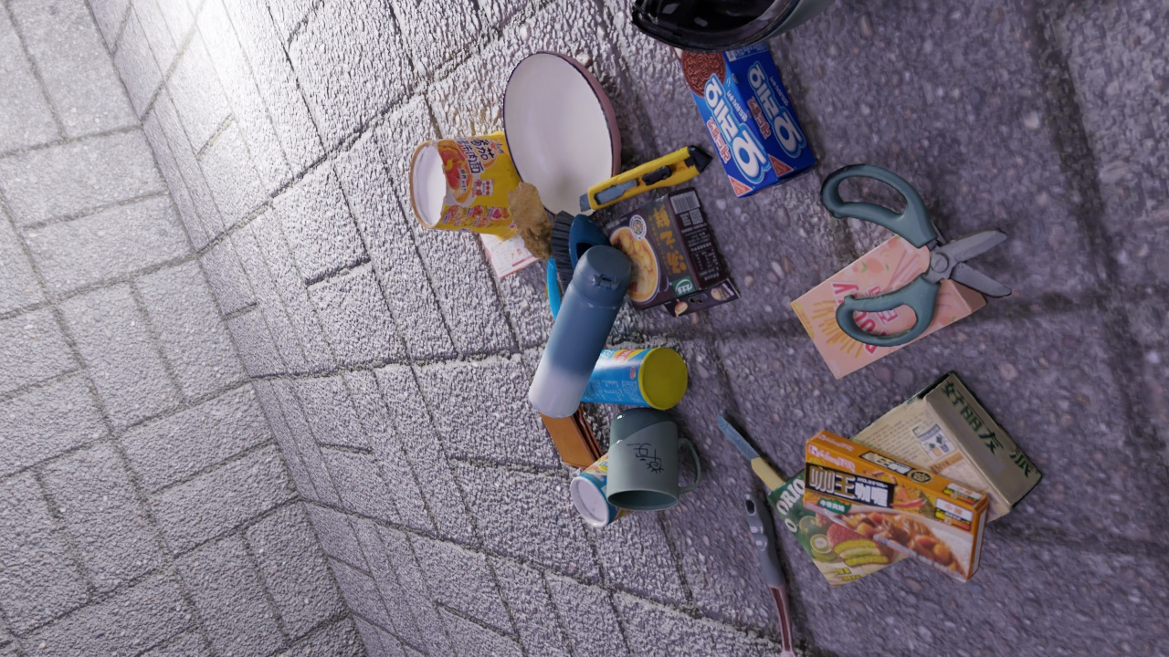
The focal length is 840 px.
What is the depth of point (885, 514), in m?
0.70
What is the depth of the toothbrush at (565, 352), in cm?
113.5
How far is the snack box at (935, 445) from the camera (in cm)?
76.6
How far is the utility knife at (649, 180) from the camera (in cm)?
86.8
